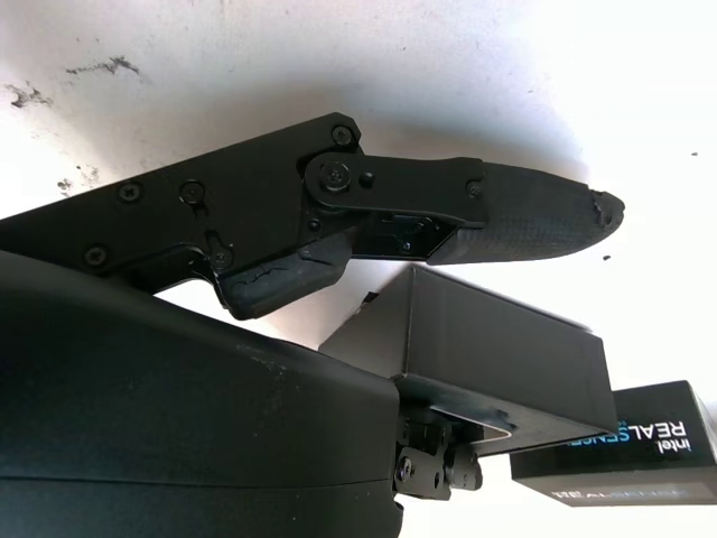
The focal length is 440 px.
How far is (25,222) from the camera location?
0.07m

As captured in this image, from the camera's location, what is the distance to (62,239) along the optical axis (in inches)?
2.71

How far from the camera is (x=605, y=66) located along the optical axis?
0.308 ft

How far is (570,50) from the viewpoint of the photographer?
9.2 centimetres

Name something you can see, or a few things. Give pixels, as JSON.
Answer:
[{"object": "box", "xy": [494, 346]}]

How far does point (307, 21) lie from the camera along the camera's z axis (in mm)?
96

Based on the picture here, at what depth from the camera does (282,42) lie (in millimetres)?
100
